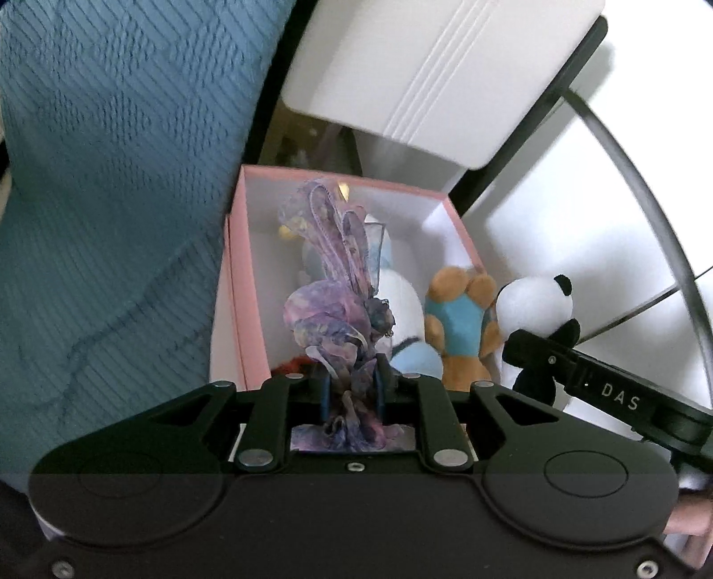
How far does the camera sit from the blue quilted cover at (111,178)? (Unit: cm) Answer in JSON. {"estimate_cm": 31.4}
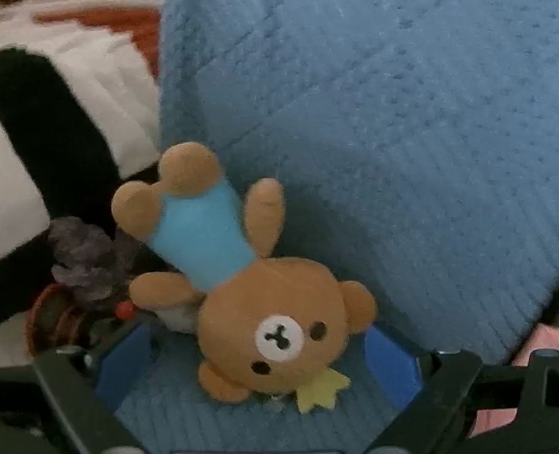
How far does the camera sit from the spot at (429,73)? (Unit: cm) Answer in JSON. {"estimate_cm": 23.3}
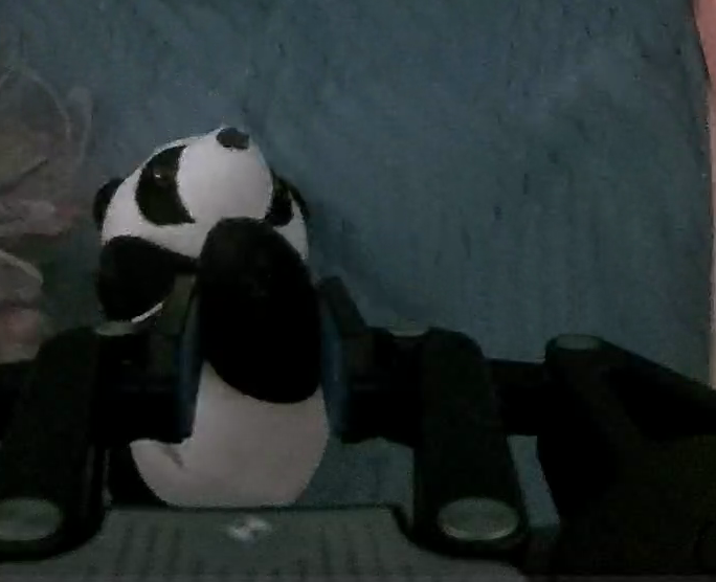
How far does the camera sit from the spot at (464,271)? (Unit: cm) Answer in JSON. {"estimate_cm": 24.2}
